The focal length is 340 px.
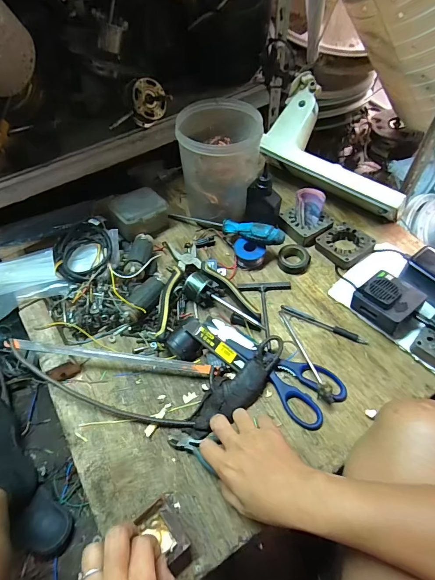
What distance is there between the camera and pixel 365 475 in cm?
36.4

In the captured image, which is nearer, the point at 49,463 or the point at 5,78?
the point at 5,78

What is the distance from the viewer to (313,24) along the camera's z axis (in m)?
0.676

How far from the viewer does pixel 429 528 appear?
0.278m

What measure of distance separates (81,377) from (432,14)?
771mm

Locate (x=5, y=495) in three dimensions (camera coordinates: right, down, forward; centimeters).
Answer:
(-35.9, 34.8, 58.1)

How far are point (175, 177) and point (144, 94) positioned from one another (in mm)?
159

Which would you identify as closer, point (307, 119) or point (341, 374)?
point (341, 374)

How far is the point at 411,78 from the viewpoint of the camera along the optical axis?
0.638 metres

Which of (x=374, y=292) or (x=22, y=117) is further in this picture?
(x=22, y=117)

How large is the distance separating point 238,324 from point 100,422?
0.780 feet

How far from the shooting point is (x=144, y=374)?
0.505 meters

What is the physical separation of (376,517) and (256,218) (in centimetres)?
46.8

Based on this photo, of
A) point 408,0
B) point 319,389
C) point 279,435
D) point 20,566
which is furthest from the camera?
point 20,566

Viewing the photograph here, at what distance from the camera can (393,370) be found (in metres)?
0.489

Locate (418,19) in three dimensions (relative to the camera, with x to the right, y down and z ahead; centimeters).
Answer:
(31.8, -42.9, 54.5)

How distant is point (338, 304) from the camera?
1.794ft

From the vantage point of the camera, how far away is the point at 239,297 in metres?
0.544

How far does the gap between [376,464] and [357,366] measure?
156 millimetres

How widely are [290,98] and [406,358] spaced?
1.728ft

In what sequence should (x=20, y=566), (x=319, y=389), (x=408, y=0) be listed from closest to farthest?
(x=319, y=389), (x=408, y=0), (x=20, y=566)

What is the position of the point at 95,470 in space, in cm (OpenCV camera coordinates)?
(-15.4, 22.9, 43.5)

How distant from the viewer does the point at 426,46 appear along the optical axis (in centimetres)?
57.4
